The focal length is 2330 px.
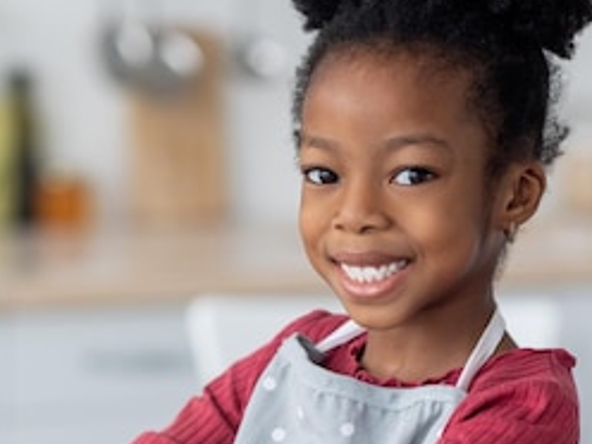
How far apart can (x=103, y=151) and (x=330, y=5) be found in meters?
2.30

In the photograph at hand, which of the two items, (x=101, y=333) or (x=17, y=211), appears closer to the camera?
(x=101, y=333)

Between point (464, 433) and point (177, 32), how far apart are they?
2438mm

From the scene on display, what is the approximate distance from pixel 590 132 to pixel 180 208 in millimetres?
768

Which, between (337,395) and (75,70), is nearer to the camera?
(337,395)

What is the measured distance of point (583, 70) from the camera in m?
4.09

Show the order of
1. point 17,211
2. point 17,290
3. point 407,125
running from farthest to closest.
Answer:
point 17,211, point 17,290, point 407,125

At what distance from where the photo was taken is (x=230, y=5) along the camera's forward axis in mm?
3832

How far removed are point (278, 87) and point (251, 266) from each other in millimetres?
674

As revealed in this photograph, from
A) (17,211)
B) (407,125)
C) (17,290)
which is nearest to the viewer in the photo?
(407,125)

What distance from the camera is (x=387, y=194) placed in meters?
1.43

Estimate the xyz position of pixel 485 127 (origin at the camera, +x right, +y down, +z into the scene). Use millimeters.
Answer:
(116, -58, 1446)

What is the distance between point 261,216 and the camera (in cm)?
387

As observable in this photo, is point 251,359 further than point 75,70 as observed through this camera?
No

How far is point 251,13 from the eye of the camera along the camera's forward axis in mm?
3842

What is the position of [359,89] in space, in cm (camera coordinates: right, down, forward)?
(4, -8, 144)

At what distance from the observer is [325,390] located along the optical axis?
1526 millimetres

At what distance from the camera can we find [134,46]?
12.3ft

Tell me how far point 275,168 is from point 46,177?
40 cm

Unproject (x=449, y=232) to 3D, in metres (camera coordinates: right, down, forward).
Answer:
(0.09, 0.01, 1.43)

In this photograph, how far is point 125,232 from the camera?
12.2ft

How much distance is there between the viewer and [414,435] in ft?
4.84

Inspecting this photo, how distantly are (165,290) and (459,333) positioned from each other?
5.34 ft
